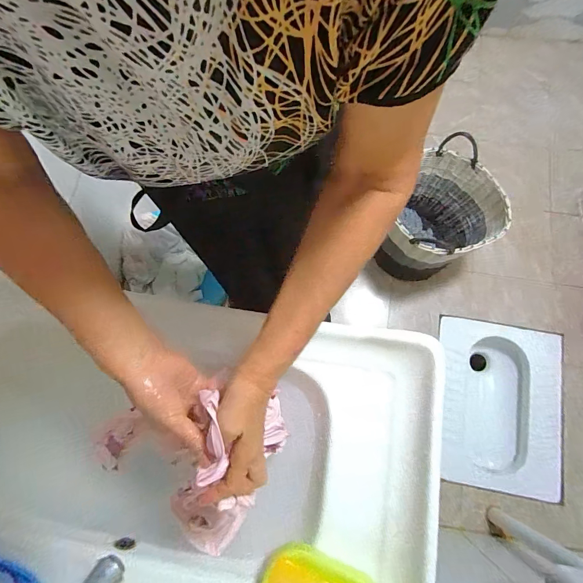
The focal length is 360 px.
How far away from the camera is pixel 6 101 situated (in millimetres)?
218

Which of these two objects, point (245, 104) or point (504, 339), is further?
point (504, 339)

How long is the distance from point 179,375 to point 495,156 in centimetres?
196.7

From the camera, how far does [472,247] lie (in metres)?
1.066

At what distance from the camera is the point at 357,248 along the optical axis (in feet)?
1.096

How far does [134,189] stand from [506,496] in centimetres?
158.4

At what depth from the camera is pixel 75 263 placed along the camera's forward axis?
349mm

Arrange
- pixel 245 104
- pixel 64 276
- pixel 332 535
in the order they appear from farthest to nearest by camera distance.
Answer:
pixel 332 535, pixel 64 276, pixel 245 104

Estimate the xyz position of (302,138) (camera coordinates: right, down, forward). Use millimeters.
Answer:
(10, -131, 306)

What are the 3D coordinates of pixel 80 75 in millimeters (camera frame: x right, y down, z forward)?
(-123, -125, 207)

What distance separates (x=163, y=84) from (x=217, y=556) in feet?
1.915

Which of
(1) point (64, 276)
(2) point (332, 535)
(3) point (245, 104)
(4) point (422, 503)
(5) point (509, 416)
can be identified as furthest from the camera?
(5) point (509, 416)

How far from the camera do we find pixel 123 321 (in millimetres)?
364

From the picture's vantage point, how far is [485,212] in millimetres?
1193

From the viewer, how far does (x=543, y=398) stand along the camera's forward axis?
1329mm

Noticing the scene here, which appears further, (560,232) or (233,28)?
(560,232)

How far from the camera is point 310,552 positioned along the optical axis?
1.475 ft

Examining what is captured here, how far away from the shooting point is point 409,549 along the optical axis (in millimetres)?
451

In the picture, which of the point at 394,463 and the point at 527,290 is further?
the point at 527,290

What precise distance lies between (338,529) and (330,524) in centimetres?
1.3

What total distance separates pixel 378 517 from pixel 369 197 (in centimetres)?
42.8

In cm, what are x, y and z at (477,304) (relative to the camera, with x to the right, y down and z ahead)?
(73.2, 5.1, 140.7)

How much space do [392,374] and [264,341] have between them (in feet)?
0.781
